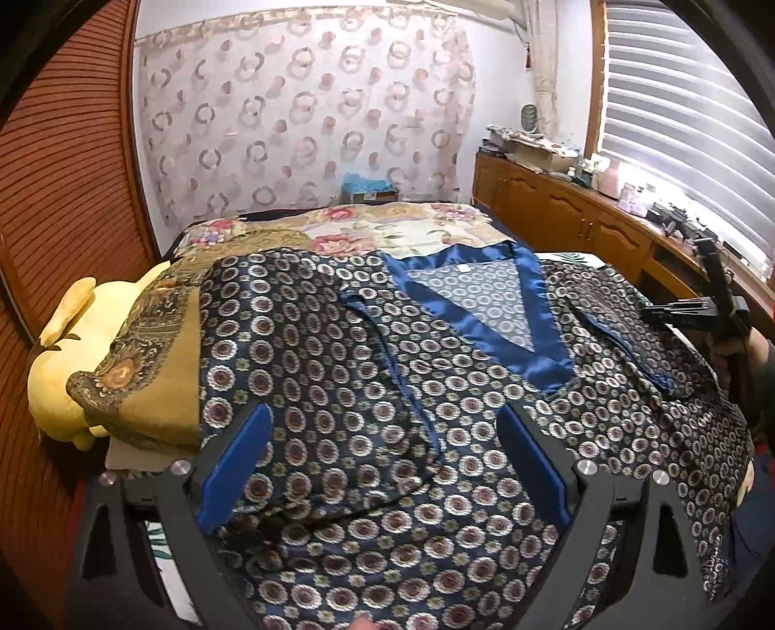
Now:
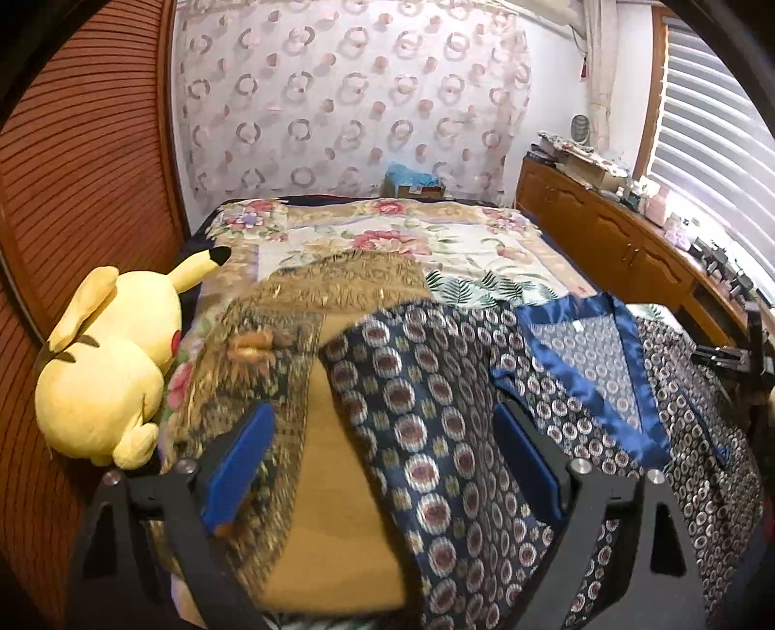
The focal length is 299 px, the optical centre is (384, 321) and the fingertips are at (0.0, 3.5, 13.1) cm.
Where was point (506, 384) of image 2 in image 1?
[357, 305]
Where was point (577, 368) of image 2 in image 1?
[453, 299]
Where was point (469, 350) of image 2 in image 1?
[313, 277]
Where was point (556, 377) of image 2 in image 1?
[424, 304]
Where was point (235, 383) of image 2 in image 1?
[151, 306]
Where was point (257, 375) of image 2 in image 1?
[162, 299]
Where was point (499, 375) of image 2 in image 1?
[348, 297]
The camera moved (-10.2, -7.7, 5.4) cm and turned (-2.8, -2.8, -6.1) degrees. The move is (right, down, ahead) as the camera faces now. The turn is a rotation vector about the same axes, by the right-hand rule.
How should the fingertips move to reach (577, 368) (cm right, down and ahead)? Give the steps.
Same point in image 1: (453, 299)
Lens distortion: too large to triangulate
Depth ~ 25.1 cm
Right of the camera ~ 19.3 cm
Down from the camera ~ 4.7 cm
From the fingertips = (right, down, depth) - fingertips = (19.3, 4.7, 25.1) - (0.0, 3.5, 13.1) = (19.3, 1.2, 12.0) cm
If I closed now, would that point be between the fingertips? no
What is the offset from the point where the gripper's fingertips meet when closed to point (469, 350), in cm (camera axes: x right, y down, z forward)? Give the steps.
Same point in image 1: (313, 277)
Lens distortion: small
Without the rotation = (313, 277) rotated by (2.8, 2.8, 6.1) degrees = (334, 256)
Disparity in x = 334 - 469 = -135 px
Pixels from centre = 334 - 384 = -50 px
Depth = (focal length * move right - pixels from centre * move ahead) / disparity = (299 * (-10.2) - (-50) * 5.4) / (-135) = (-3049.8 - (-270)) / (-135) = -2779.8 / (-135) = 20.6 cm
Right of the camera = (x - centre x) * depth / focal length = (469 - 384) * 20.6 / 299 = 5.9 cm
Down from the camera = (y - centre y) * depth / focal length = (350 - 321) * 20.6 / 299 = 2.0 cm
From the fingertips = (right, down, depth) - fingertips = (5.9, 2.0, 20.6) - (0.0, 3.5, 13.1) = (5.9, -1.5, 7.5) cm
If I closed now, would that point be between the fingertips? no
